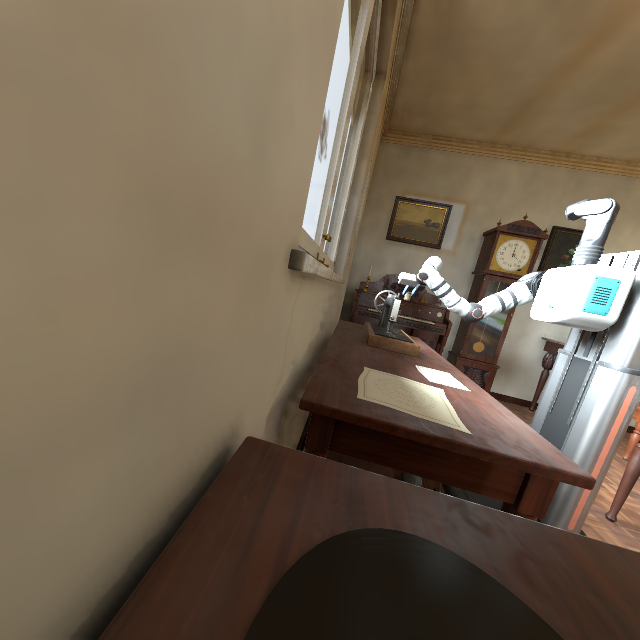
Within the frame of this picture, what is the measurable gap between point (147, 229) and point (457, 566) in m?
0.34

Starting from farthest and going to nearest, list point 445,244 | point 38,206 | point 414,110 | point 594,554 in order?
point 445,244
point 414,110
point 594,554
point 38,206

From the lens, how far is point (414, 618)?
164 millimetres

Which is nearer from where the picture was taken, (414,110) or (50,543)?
(50,543)

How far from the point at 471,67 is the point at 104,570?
286.0 centimetres

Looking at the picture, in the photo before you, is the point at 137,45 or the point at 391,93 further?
the point at 391,93

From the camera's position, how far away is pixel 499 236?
2411 millimetres

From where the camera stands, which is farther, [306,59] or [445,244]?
[445,244]

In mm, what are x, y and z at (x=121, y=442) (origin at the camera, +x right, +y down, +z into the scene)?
(-114, 70, 137)

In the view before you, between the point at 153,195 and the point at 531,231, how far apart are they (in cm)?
317.4

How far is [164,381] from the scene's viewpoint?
0.16 m

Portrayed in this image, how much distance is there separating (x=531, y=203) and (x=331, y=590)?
11.707ft

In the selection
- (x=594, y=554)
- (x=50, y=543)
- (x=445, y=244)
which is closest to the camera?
(x=50, y=543)

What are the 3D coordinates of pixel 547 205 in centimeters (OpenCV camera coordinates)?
(240.3, -121.0, 252.9)

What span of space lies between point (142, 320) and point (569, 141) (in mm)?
3636

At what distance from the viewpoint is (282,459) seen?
11.11 inches

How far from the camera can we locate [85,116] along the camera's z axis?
3.45 inches

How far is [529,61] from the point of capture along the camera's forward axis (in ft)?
5.37

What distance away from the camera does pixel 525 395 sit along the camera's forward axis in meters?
2.81

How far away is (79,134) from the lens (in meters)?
0.09

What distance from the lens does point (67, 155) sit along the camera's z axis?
8.5cm

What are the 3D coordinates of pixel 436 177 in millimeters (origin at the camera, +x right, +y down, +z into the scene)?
(1288, -1575, 2646)

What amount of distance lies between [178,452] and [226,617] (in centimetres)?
10.6
